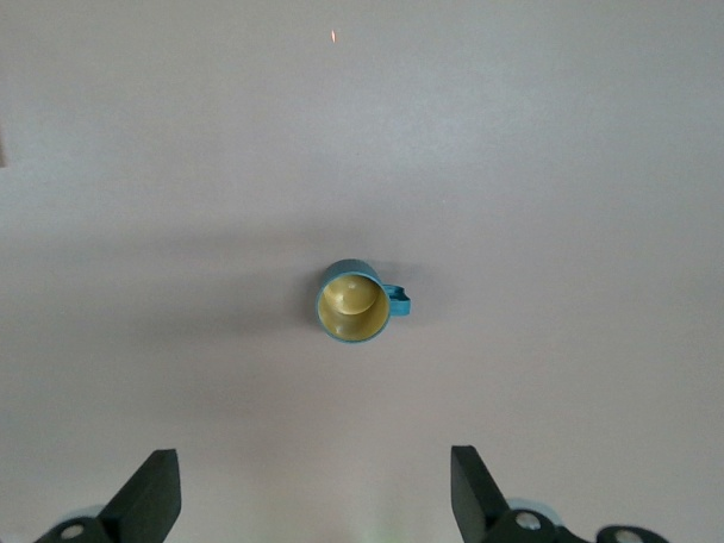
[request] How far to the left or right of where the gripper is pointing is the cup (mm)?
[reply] right 30 millimeters
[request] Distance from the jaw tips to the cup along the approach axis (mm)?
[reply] 419 millimeters
